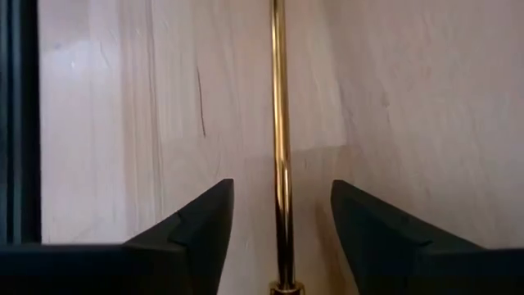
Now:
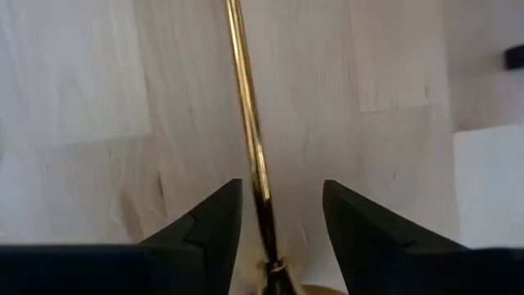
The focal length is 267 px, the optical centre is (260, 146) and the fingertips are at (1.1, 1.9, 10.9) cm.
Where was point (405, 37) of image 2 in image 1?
out of view
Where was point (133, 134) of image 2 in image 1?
[329, 145]
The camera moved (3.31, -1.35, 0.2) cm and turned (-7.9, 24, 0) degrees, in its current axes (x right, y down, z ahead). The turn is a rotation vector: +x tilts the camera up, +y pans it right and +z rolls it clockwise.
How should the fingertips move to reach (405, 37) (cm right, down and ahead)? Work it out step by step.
In image 1: out of view, so can't triangulate
Estimated depth ≈ 12.6 cm
Right of the camera = (x − centre x) × depth ÷ focal length = (405 − 260) × 12.6 ÷ 267 = 6.8 cm
Down from the camera = (y − centre y) × depth ÷ focal length = (37 − 146) × 12.6 ÷ 267 = -5.1 cm
From the fingertips = (right, down, depth) − fingertips = (6.8, -5.1, 12.6) − (1.1, 1.9, 10.9) = (5.7, -7.0, 1.7) cm
Between the fingers? no
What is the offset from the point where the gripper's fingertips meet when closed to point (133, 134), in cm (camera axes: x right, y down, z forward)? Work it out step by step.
In image 1: (329, 145)
Lens distortion: small
Without the rotation = (329, 145) rotated by (7.9, -24, 0) degrees = (215, 108)
Shift in x = 215 − 133 = 82 px
Pixels from centre = 215 − 260 = -45 px
Depth = (focal length × move right − pixels from centre × move ahead) ÷ shift = (267 × 3.31 − (-45) × 0.2) ÷ 82 = (883.77 − (-9)) ÷ 82 = 892.77 ÷ 82 = 10.9 cm
Right of the camera = (x − centre x) × depth ÷ focal length = (133 − 260) × 10.9 ÷ 267 = -5.2 cm
Down from the camera = (y − centre y) × depth ÷ focal length = (134 − 146) × 10.9 ÷ 267 = -0.5 cm
From the fingertips = (right, down, depth) − fingertips = (-5.2, -0.5, 10.9) − (1.1, 1.9, 10.9) = (-6.3, -2.4, 0.0) cm
Between the fingers? no
